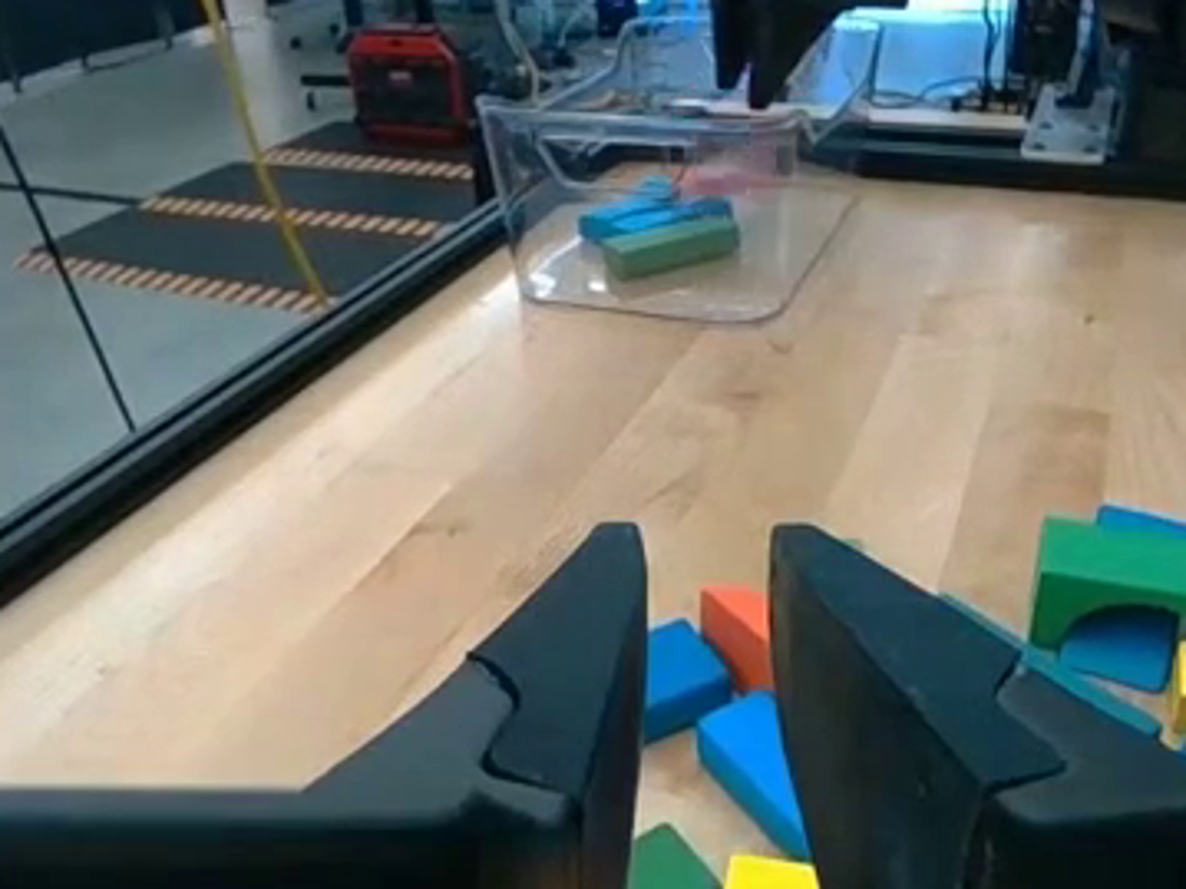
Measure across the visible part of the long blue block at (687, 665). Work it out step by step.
Physical span ~ 3.1 cm
Opposite edges: (687, 622), (687, 725)
Span in pixels = 725 - 622 = 103 px
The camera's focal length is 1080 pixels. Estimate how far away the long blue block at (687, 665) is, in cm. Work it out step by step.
Distance from the camera = focal length * physical span / span in pixels = 1080 * 3.1 / 103 = 32.5 cm
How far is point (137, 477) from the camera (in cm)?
42.4
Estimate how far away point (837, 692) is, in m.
0.082
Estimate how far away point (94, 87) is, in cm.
492.2
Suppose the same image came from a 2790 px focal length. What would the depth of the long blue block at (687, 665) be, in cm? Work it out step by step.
Distance from the camera = focal length * physical span / span in pixels = 2790 * 3.1 / 103 = 84.0 cm
